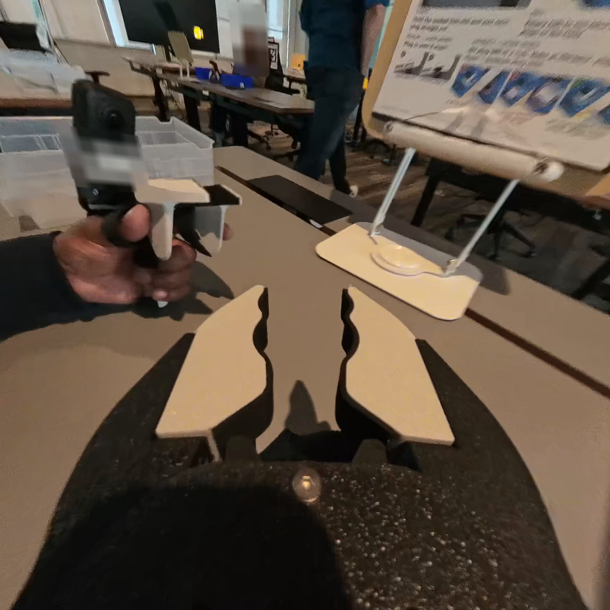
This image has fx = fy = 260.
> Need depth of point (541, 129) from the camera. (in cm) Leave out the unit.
26.6
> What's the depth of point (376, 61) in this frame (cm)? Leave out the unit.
36.8
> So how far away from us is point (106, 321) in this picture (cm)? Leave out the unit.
26.7
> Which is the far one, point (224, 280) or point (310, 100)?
point (310, 100)
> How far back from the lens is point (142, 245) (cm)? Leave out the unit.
23.8
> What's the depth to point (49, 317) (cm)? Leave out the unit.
26.3
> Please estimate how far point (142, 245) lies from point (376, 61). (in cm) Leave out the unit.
41.0
